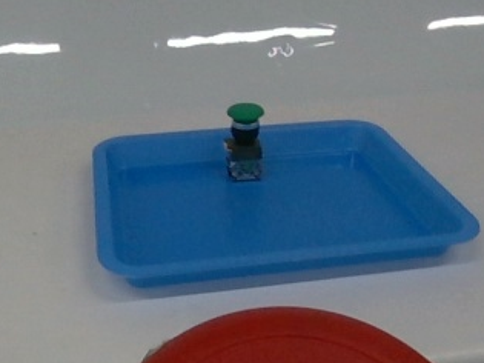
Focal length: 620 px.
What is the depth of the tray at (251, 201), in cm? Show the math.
True size ~ 33.0 cm
Edge pixels: (96, 214), (443, 186)
Apparent size = sqrt((443 - 96)**2 + (214 - 186)**2) = 348 px
Depth = focal length * true size / apparent size = 620 * 33.0 / 348 = 58.8 cm
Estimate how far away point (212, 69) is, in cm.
85.0
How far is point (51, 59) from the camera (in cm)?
81.8
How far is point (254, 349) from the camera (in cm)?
7.9
